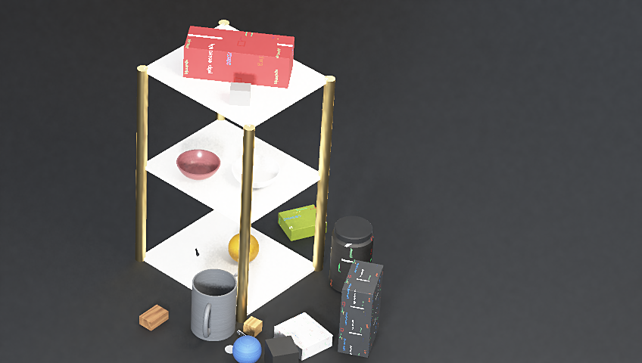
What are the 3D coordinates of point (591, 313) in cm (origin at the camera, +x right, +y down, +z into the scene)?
(54.1, 26.4, 519.7)

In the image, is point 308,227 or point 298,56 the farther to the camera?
point 298,56

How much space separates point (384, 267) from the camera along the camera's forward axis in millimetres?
5284

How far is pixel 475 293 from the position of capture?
5231mm

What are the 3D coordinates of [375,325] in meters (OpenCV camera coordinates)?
(0.107, 0.282, 5.080)

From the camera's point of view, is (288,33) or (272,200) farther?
(288,33)

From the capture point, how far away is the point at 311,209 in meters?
5.384

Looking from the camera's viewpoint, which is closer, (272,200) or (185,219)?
(272,200)

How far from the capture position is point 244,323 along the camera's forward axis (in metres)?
5.077

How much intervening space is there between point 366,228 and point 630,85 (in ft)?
3.243

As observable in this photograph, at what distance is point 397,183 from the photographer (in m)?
5.519

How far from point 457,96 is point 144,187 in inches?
37.06

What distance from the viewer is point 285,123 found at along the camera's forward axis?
5.676 meters

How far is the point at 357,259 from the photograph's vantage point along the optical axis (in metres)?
5.150

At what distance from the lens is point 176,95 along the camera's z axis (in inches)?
226.03

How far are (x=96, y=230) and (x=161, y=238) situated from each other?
13.6cm

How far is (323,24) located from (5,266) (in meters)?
1.142

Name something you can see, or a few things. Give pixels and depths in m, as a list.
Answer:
- box (238,57): 4.931 m
